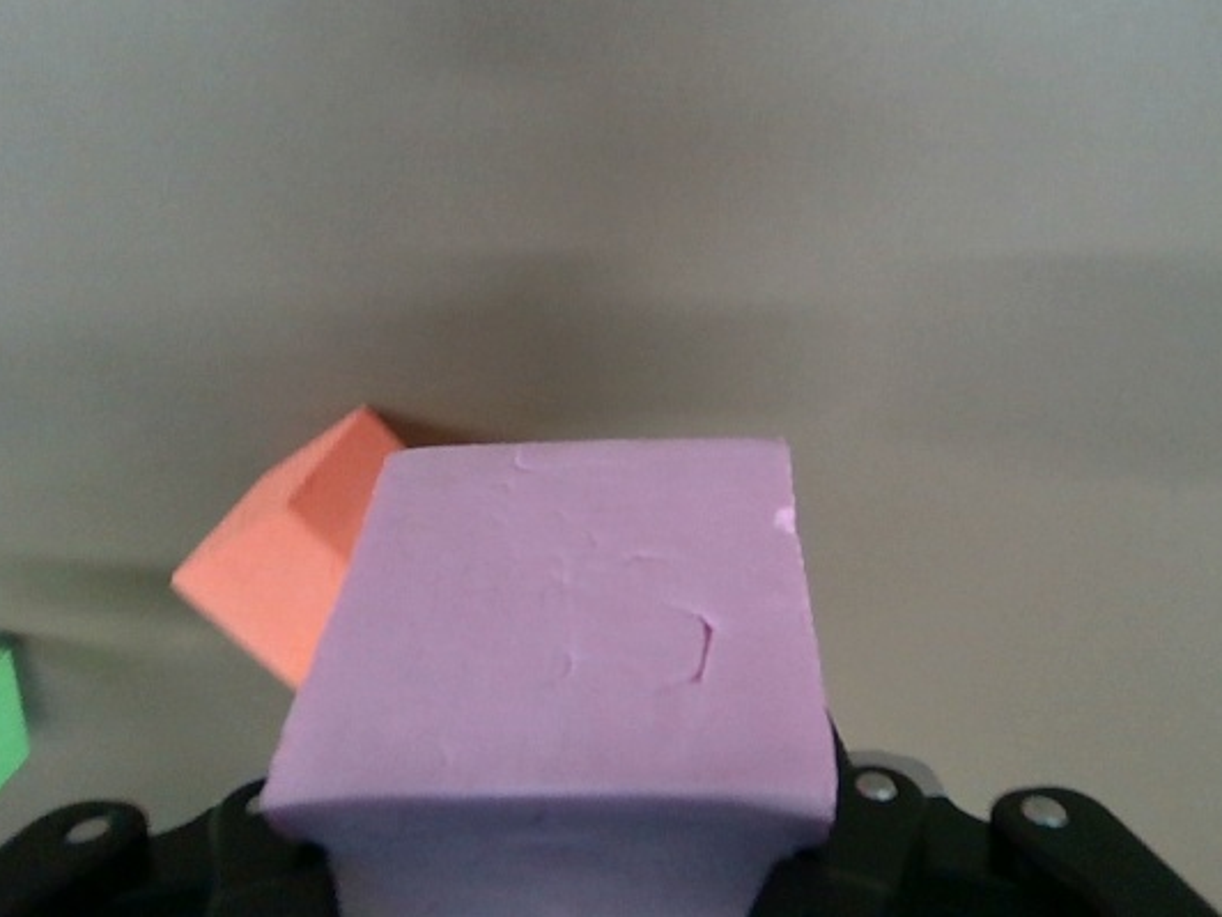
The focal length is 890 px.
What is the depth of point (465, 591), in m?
0.116
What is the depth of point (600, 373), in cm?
29.9
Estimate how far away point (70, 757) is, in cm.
44.1
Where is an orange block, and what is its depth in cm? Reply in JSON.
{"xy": [265, 578], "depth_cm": 27.8}
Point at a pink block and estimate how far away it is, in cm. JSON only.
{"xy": [559, 711], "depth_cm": 10.0}
